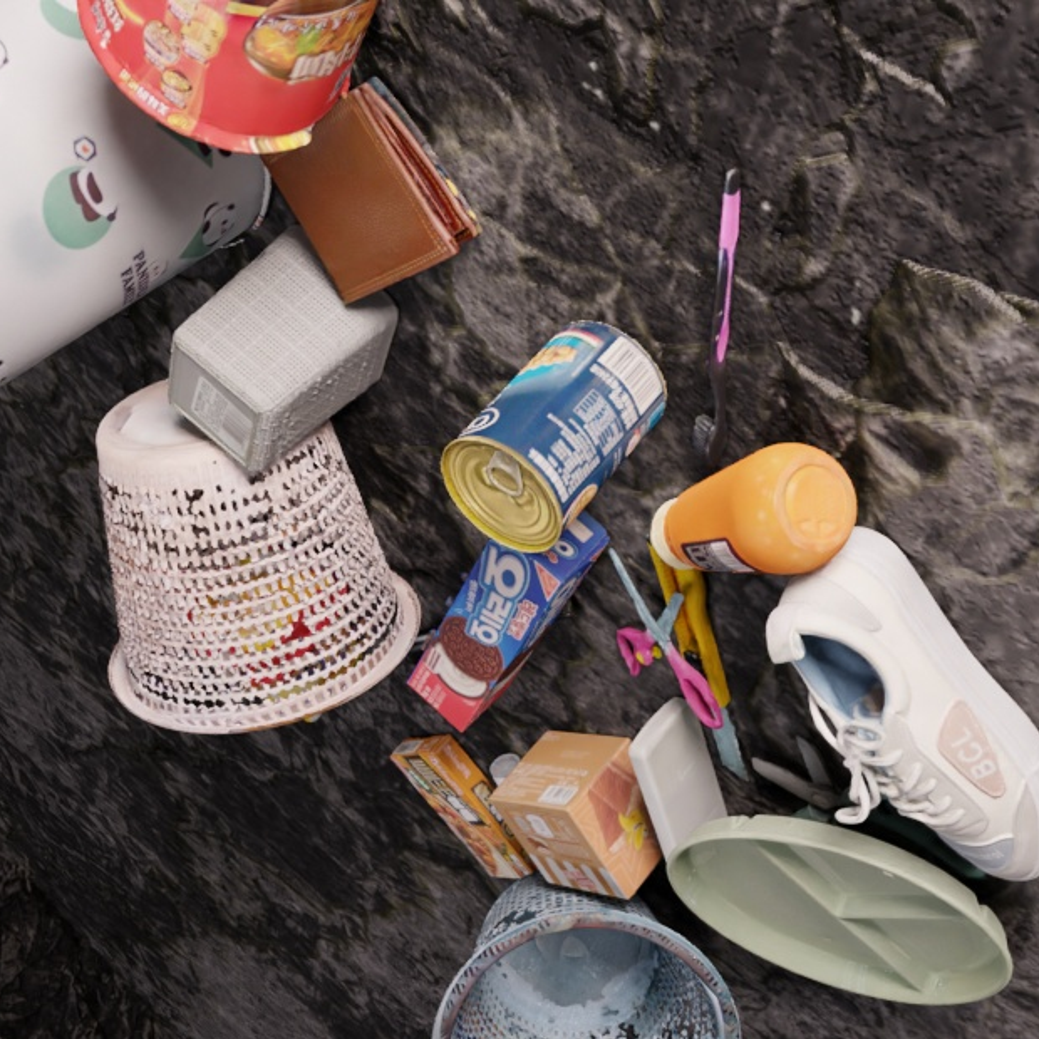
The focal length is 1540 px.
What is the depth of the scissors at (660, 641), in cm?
96.4
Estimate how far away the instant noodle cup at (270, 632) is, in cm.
125.3
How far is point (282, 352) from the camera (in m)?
0.897
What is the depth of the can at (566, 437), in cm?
82.1
